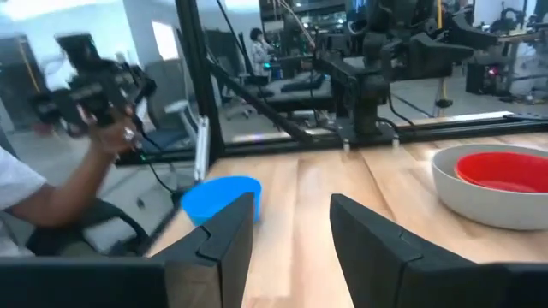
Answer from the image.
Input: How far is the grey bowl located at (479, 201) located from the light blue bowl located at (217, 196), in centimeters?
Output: 35.7 cm
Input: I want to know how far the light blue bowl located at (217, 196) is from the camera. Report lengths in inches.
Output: Approximately 17.8 in.
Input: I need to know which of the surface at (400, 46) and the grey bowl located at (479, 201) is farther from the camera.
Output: The surface at (400, 46) is deeper.
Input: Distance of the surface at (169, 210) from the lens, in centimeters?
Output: The surface at (169, 210) sits about 49.0 cm away.
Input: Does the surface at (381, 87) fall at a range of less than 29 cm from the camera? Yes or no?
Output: no
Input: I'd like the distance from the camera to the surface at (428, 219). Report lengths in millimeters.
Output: Its depth is about 373 mm.
